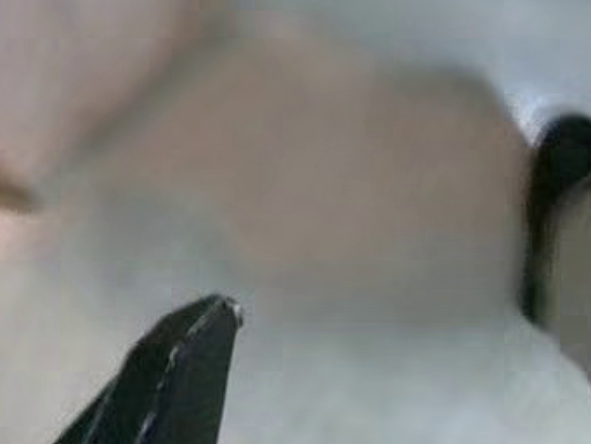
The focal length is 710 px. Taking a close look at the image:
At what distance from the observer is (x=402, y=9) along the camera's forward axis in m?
0.59

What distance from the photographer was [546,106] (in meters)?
0.58

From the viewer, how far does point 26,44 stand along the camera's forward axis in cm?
65.4

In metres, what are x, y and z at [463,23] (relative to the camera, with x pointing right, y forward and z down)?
(0.140, 0.578, -0.165)

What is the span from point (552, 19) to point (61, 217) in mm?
459

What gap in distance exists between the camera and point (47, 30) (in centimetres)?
64.9

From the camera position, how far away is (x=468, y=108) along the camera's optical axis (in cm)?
59.2

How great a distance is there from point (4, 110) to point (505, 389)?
50.8 centimetres

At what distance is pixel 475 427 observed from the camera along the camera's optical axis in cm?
63.8

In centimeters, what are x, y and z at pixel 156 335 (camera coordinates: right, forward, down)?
(-1.7, 9.3, 1.4)

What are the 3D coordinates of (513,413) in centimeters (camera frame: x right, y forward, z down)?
(20.0, 62.8, 17.7)

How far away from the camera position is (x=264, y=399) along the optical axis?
671 millimetres

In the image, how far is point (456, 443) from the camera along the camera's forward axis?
645 mm

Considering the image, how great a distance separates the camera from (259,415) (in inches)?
26.51
